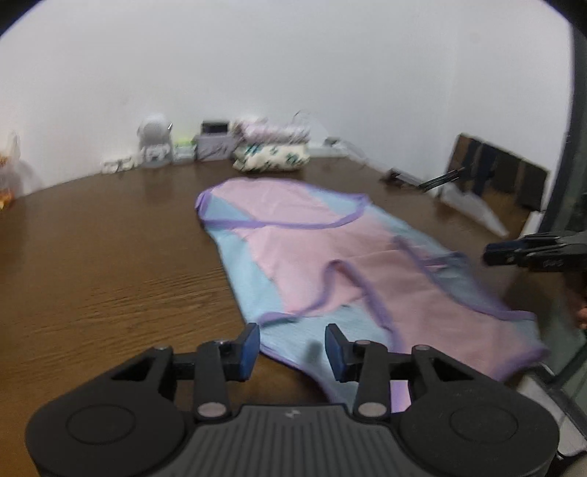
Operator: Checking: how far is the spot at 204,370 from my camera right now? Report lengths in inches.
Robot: Roughly 3.1 inches.
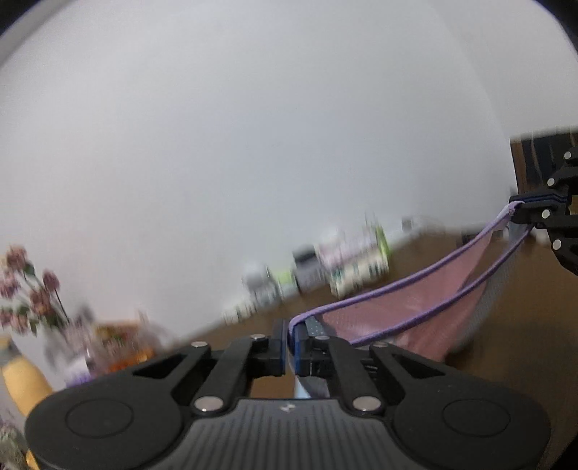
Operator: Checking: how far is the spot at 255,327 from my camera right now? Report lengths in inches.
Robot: Roughly 27.3 inches.
